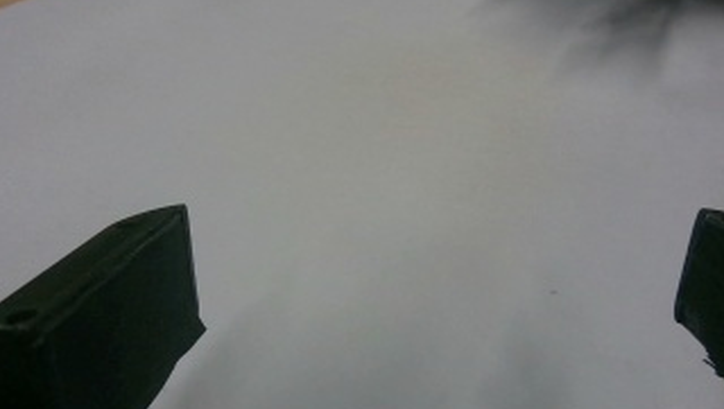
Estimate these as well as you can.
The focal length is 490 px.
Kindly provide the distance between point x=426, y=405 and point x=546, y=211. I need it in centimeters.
10.3
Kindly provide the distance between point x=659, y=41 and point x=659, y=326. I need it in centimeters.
23.3
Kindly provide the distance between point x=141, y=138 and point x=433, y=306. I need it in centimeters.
17.7
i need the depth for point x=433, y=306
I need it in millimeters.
179
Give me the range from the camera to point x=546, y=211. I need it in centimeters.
21.1
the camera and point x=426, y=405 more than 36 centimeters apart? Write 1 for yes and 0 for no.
0
